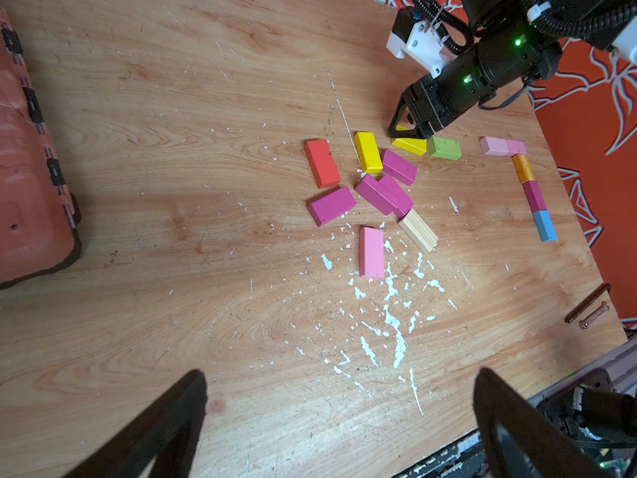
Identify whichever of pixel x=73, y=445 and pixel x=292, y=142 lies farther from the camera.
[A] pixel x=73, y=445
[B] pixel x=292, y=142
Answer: [B]
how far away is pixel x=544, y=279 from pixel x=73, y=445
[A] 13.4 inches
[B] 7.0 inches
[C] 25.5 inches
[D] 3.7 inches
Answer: [C]
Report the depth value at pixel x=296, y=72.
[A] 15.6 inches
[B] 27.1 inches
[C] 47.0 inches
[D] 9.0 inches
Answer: [A]
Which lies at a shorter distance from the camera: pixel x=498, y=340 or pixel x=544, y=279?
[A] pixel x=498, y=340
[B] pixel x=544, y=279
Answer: [A]
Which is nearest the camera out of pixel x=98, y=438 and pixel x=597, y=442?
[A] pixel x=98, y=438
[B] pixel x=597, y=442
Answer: [A]
